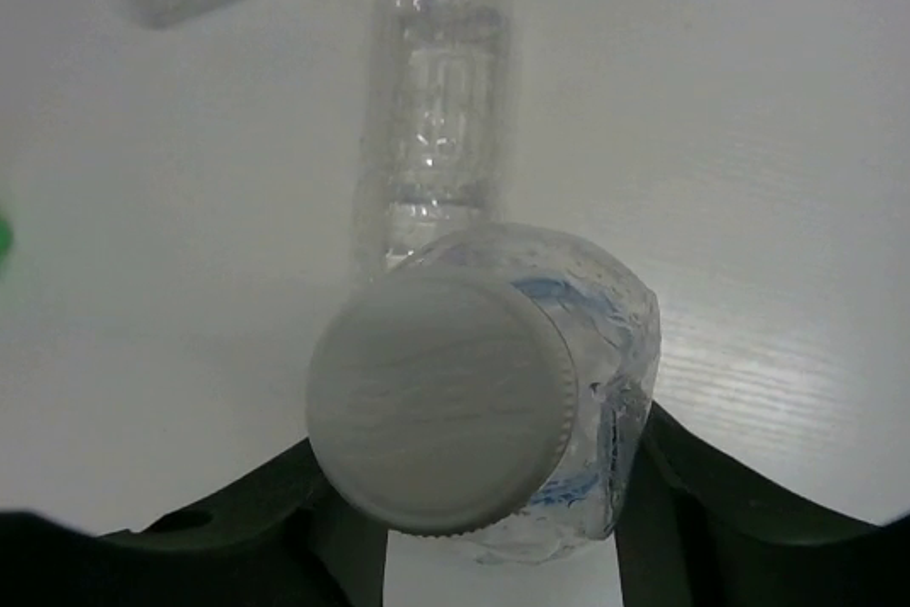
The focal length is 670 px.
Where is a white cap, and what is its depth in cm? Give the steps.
Pixel: (444, 395)
Edge pixels: (308, 401), (575, 401)
Apparent size = 575 − 308 = 267 px
True size ≈ 3.3 cm
Depth = focal length × true size ÷ apparent size = 670 × 3.3 ÷ 267 = 8.3 cm
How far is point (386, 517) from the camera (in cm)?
7.8
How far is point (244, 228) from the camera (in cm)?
33.2
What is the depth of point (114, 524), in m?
0.32
